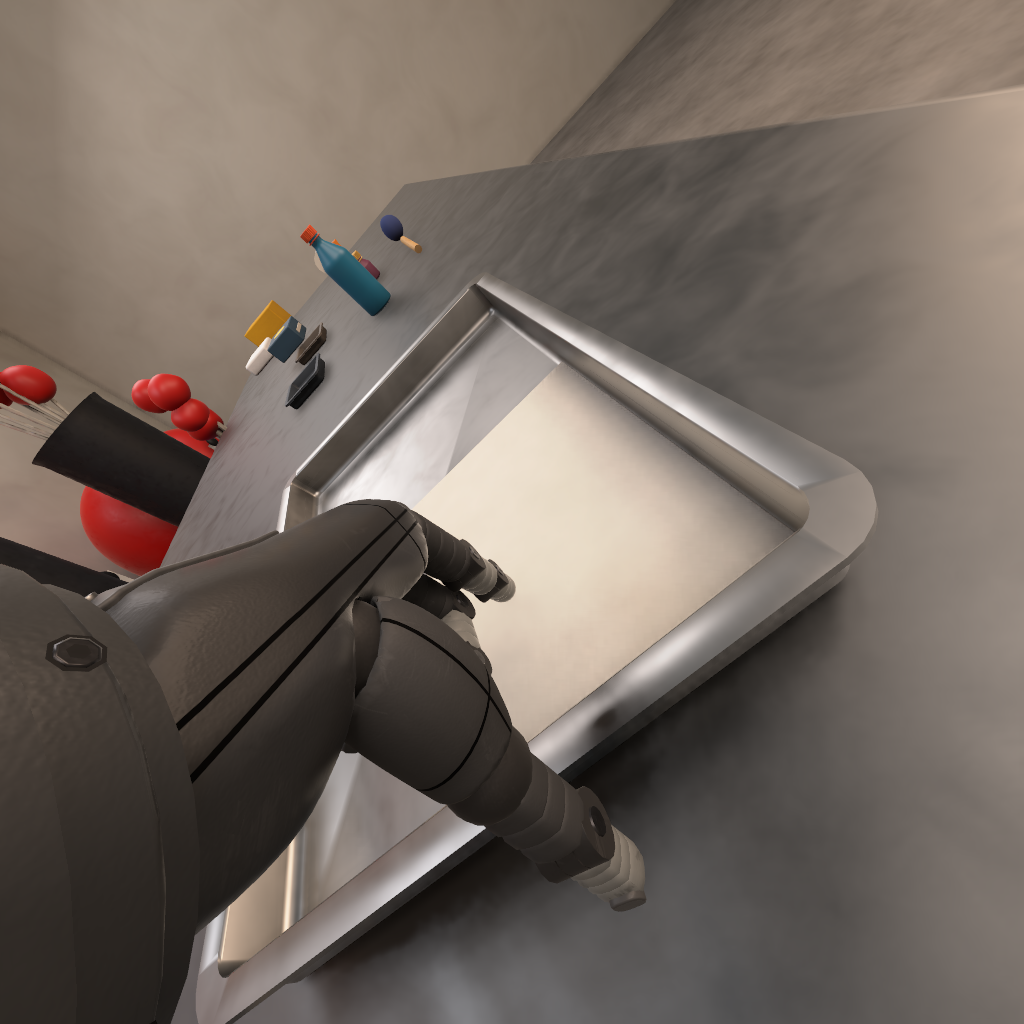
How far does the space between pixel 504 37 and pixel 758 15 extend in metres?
1.938

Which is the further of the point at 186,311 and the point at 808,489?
the point at 186,311

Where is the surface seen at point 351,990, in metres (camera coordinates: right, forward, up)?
(-0.067, 0.185, -0.199)

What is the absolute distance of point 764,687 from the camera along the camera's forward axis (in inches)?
5.82

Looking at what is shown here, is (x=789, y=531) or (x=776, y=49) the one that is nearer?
(x=789, y=531)

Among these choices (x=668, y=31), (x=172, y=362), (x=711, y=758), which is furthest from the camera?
(x=172, y=362)

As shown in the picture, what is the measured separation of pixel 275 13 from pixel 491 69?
58.60 inches

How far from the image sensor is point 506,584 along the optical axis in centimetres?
16.9

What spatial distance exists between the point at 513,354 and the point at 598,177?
27.3 centimetres

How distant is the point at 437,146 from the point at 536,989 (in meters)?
4.661

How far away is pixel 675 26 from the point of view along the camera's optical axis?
3.189 m

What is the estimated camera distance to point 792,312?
0.221 m

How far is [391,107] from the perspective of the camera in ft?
11.056

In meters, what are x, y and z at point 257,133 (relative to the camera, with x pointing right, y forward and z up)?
(-1.840, 3.225, 2.737)

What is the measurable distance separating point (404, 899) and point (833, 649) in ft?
0.621

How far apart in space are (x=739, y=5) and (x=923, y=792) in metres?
4.092

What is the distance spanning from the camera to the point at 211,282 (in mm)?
3611

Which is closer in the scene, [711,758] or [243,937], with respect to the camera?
[711,758]

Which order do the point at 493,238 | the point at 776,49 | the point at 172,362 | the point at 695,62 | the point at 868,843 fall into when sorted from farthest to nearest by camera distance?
the point at 172,362, the point at 695,62, the point at 776,49, the point at 493,238, the point at 868,843

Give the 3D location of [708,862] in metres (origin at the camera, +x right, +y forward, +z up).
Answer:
(0.059, 0.134, -0.105)

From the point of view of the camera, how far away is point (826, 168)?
0.260m

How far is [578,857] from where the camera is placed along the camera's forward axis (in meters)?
0.093

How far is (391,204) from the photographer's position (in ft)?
6.187
